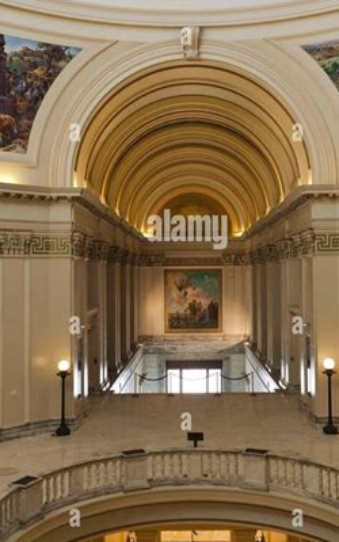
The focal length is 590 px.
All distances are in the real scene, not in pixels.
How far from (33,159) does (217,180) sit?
21329 mm

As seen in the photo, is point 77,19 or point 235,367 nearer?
point 77,19

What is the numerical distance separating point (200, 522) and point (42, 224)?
329 inches

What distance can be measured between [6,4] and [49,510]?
11.6 metres

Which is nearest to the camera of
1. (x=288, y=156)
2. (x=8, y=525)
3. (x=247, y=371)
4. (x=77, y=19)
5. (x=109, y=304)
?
(x=8, y=525)

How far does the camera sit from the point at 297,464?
11.0 meters

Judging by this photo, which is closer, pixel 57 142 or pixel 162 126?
pixel 57 142

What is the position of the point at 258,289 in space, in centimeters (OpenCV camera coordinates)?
(422, 86, 2804)

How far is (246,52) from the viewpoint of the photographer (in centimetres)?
1631

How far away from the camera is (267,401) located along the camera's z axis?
1870 cm

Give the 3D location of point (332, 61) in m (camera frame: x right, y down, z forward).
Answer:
(4.28, -5.49, 15.35)

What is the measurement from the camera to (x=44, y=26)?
50.1 ft

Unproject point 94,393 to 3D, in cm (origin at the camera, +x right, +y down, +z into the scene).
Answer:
(-242, 396, 1930)

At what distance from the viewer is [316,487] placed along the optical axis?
1073cm

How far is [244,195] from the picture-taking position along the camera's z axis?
1293 inches

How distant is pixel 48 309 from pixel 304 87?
9.12 metres

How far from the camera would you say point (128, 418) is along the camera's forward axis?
55.1 ft

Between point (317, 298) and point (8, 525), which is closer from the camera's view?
point (8, 525)

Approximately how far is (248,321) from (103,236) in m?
14.2

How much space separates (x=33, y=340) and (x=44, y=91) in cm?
655

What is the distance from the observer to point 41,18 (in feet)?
49.9

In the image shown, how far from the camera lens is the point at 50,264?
52.0 feet

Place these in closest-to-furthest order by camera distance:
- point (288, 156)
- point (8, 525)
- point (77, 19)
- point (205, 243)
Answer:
point (8, 525) < point (77, 19) < point (288, 156) < point (205, 243)
